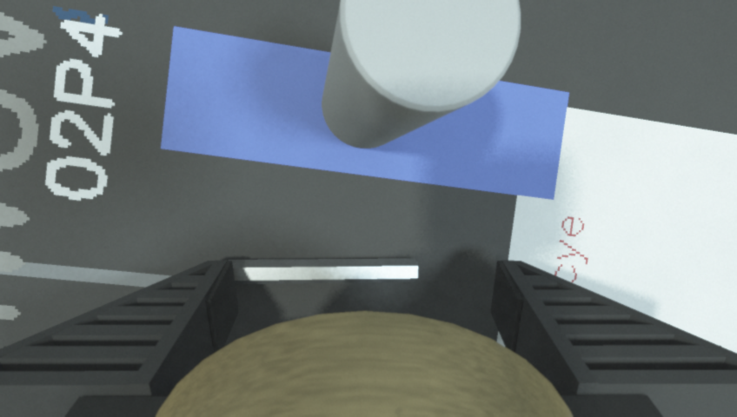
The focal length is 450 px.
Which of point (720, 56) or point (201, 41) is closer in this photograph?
point (201, 41)

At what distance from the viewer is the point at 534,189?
0.437 ft

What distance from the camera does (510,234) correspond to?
5.24 inches

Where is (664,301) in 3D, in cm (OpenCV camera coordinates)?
(9.2, 2.9, 14.1)

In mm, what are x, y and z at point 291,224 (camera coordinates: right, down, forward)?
(-21, 4, 124)

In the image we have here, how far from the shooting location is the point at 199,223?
121 millimetres

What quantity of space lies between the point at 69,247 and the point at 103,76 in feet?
0.15

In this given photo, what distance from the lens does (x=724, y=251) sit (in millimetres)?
143

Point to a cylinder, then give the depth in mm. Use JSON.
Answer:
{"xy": [413, 63], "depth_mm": 58}

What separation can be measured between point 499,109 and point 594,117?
0.03 m

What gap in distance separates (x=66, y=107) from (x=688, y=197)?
7.02 inches

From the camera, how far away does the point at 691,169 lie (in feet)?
0.46

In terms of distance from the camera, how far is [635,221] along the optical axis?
13.8cm

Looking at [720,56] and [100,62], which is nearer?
[100,62]

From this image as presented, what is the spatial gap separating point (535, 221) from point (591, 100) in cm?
3.9

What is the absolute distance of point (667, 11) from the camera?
0.14 meters

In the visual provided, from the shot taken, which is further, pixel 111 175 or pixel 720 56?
pixel 720 56

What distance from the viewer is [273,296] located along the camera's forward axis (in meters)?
0.12
